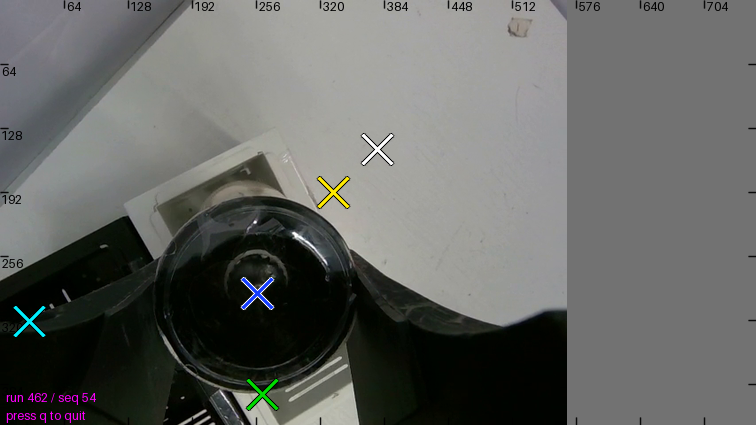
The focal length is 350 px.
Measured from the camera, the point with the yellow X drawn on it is 36.5 centimetres away.
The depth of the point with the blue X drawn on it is 11.0 centimetres.
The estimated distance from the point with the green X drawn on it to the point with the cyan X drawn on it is 18.8 centimetres.
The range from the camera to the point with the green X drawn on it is 22.9 centimetres.
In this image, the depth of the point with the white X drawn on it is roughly 37.0 centimetres.
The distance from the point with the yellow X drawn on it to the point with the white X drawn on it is 6.7 centimetres.
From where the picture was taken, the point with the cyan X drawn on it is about 7.2 centimetres away.
